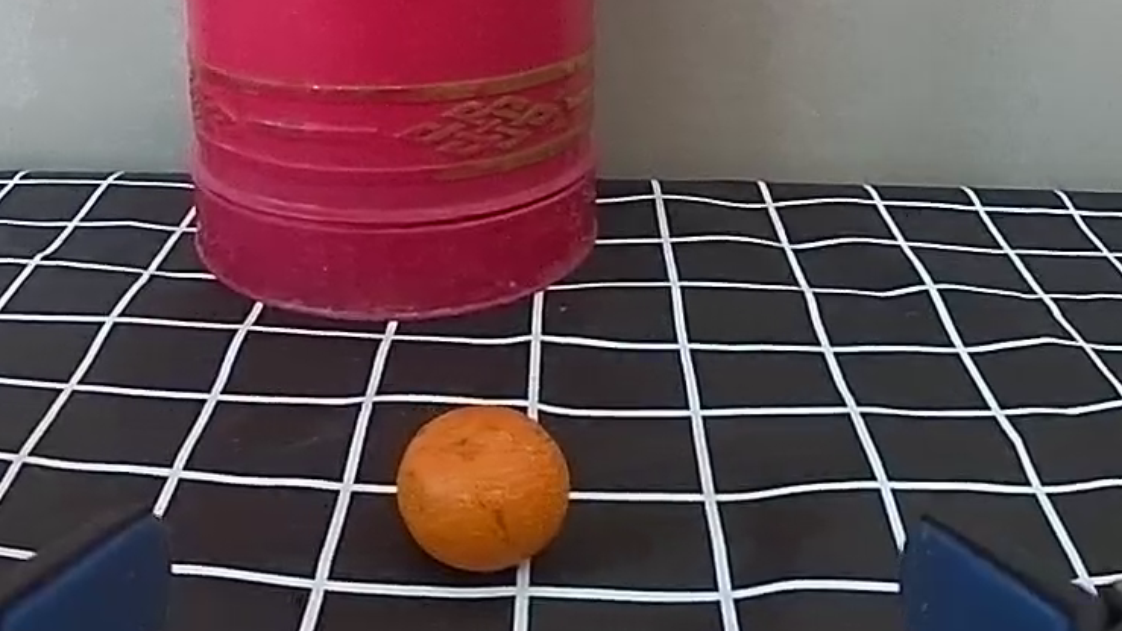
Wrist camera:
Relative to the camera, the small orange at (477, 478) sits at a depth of 9 inches.
